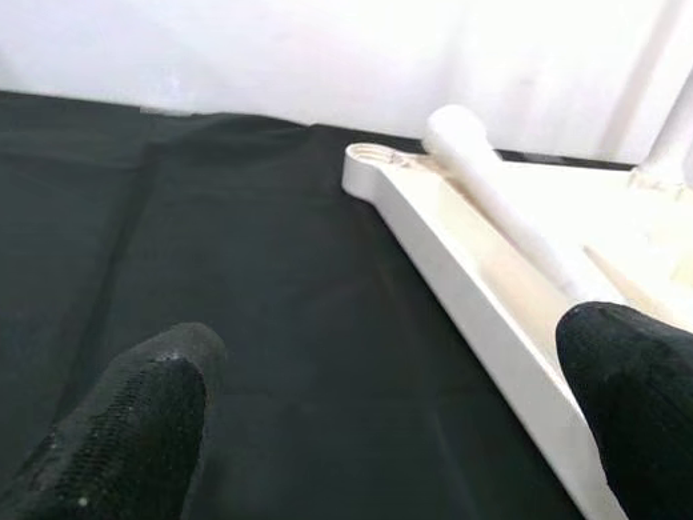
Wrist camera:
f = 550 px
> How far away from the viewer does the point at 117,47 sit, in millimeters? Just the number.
559
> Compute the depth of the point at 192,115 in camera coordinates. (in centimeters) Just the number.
58.5
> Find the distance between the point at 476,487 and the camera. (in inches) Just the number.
8.9
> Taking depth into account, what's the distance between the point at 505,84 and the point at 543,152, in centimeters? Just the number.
12.1
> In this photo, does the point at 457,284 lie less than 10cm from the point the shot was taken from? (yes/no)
No
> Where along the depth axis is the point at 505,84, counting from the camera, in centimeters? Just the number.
68.2
